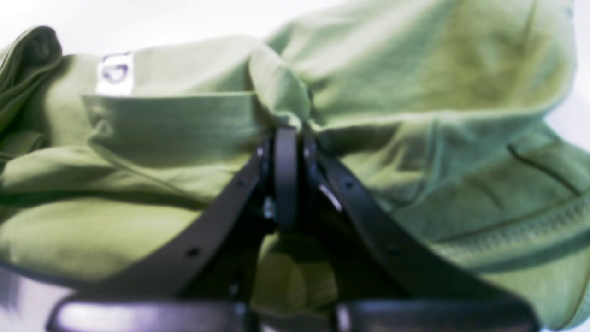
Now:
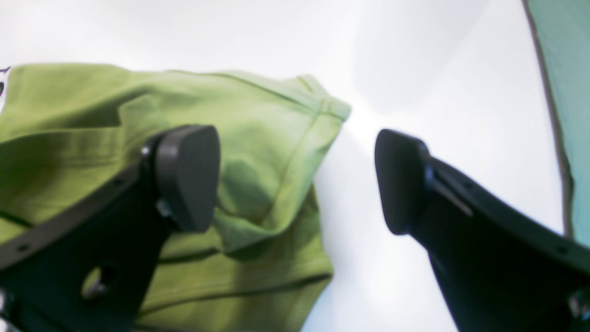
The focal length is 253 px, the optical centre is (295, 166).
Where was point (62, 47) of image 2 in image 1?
[177, 37]
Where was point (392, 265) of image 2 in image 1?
out of view
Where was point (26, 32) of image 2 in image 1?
[141, 30]
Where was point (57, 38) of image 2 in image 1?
[171, 30]
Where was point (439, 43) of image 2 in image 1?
out of view
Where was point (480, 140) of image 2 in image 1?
out of view
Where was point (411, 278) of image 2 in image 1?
out of view
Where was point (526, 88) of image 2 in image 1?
out of view
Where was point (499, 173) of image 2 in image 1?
out of view
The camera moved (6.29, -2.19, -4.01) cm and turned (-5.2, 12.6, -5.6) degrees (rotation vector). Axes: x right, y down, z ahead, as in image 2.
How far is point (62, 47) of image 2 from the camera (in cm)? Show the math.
In image 1: (177, 37)
Lens distortion: small
Without the rotation = (177, 37) rotated by (5.2, -12.6, 5.6) degrees = (108, -31)
Disparity in y = -31 - 47 = -78 px
Pixels from centre = -31 - 166 = -197 px
Depth = (focal length * move down - pixels from centre * move ahead) / disparity = (253 * (-2.19) - (-197) * (-4.01)) / (-78) = (-554.07 - 789.97) / (-78) = -1344.04 / (-78) = 17.2 cm
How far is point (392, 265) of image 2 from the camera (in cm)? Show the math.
In image 1: out of view, so can't triangulate
Depth by eye ≈ 16.5 cm
